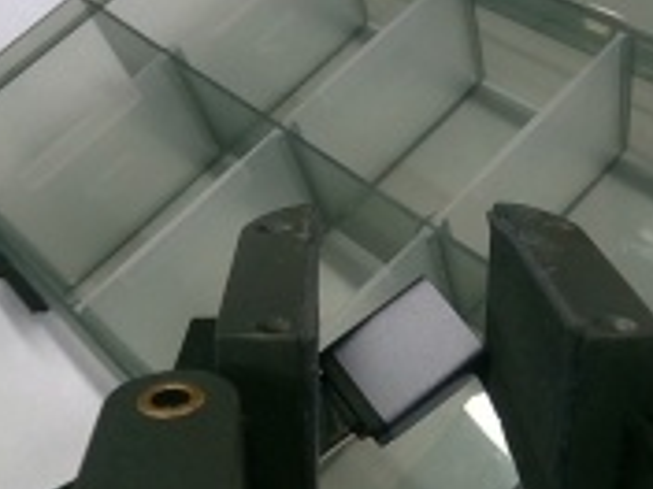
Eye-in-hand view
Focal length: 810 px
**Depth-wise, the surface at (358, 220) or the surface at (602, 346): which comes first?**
That would be the surface at (602, 346).

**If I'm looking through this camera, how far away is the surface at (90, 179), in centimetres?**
The surface at (90, 179) sits about 22.3 centimeters away.

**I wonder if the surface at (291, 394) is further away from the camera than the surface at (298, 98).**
No

